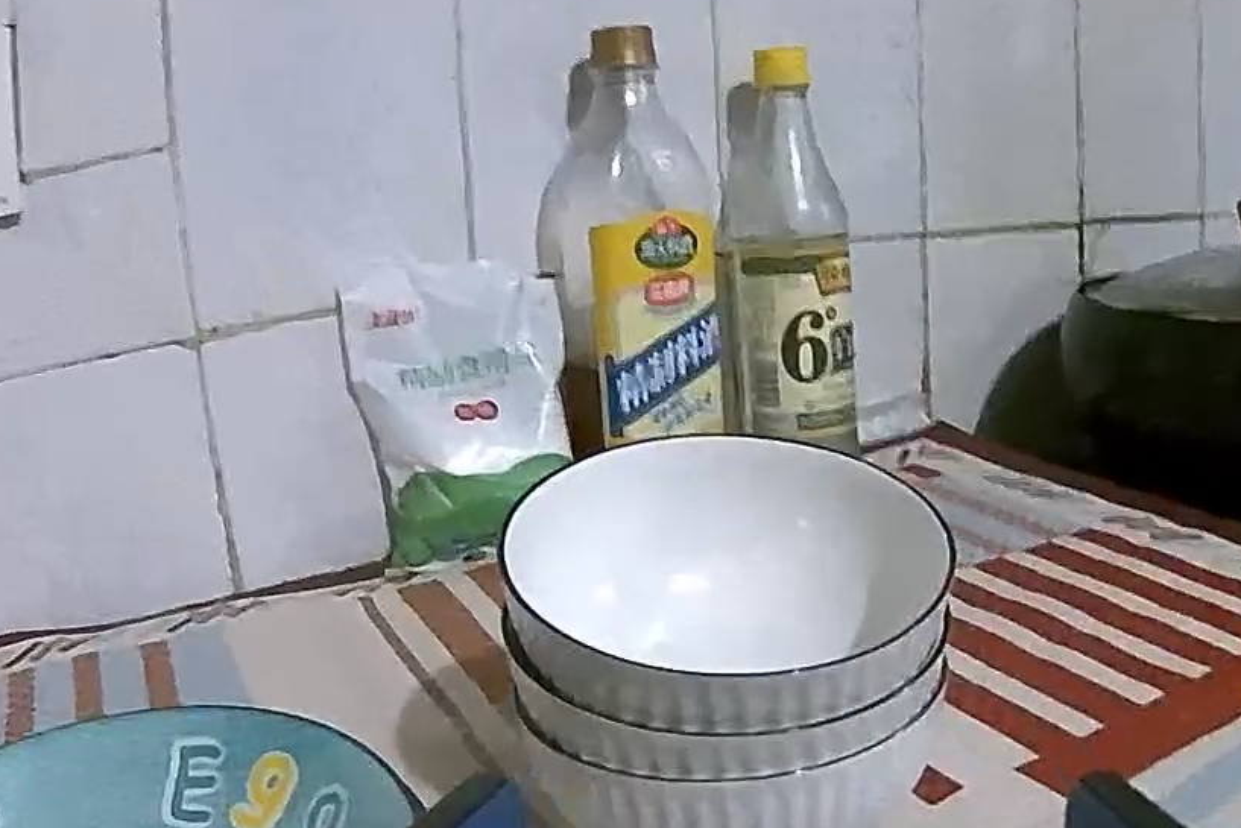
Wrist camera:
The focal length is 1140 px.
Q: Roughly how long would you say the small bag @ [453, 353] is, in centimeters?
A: 15 cm
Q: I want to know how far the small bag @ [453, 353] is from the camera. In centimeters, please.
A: 55 cm
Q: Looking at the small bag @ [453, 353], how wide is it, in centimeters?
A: 10 cm
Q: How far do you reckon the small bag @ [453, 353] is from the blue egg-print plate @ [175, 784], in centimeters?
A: 31 cm
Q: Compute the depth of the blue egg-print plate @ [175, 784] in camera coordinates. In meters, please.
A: 0.29 m
